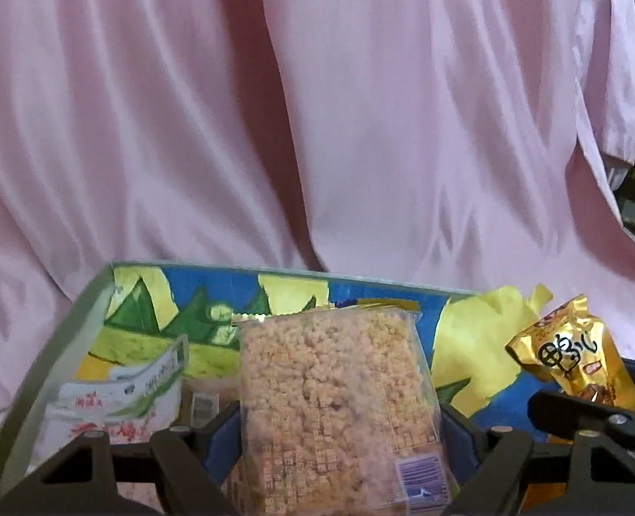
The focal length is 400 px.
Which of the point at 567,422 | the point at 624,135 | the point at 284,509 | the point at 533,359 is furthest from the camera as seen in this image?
the point at 624,135

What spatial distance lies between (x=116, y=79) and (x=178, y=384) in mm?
220

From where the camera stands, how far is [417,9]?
0.273 metres

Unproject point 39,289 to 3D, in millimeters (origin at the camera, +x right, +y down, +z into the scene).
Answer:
(-225, 16, 265)

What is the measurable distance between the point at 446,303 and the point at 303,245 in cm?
13.1

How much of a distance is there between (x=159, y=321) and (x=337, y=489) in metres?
0.210

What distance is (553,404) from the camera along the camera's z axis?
13.0 cm

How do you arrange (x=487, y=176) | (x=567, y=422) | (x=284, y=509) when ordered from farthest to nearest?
(x=487, y=176) > (x=567, y=422) > (x=284, y=509)

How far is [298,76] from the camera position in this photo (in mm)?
260

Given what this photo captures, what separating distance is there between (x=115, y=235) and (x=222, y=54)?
164 mm

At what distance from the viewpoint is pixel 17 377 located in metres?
0.207

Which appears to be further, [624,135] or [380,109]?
[624,135]

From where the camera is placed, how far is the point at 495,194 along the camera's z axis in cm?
35.4

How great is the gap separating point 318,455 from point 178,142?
0.838ft

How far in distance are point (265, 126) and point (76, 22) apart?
0.579ft

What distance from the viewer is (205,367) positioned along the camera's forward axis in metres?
0.246

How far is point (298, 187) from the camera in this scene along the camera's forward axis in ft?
1.071

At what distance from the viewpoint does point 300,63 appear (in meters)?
0.255

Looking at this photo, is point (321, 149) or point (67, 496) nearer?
point (67, 496)

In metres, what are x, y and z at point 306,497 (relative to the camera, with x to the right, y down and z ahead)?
(-0.004, 0.071, 0.104)

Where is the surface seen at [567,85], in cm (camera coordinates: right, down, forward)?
(24.9, -18.8, 32.5)

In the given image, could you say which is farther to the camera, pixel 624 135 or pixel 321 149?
pixel 624 135

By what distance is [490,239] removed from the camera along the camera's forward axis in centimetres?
35.8
